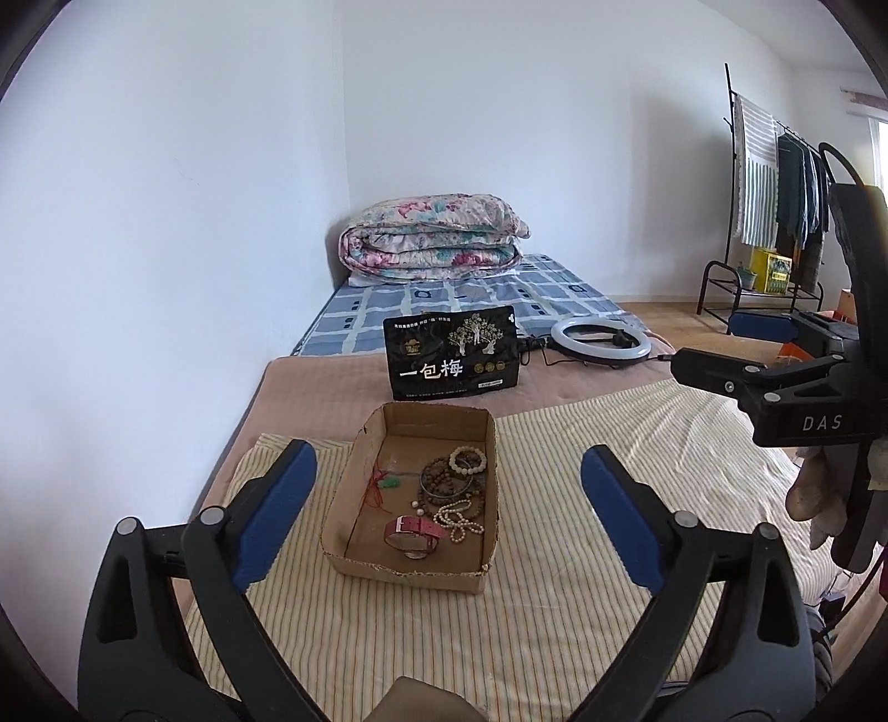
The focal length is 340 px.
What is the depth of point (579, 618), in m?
0.249
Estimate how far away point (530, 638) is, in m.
0.239
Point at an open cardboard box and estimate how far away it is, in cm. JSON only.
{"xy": [355, 482], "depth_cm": 39.3}
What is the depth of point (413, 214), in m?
1.201
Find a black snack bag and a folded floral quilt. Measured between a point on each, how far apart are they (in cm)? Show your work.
Black snack bag: pixel (453, 350), depth ~ 60.4 cm
Folded floral quilt: pixel (432, 233), depth ~ 125.7 cm
Gap across the image ~ 44.9 cm
Depth gap = 125.7 - 60.4 = 65.3 cm
Distance = sqrt(gap across the image**2 + depth gap**2) = sqrt(44.9**2 + 65.3**2) = 79.2 cm
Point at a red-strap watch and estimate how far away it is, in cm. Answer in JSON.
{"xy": [413, 534], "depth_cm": 31.0}
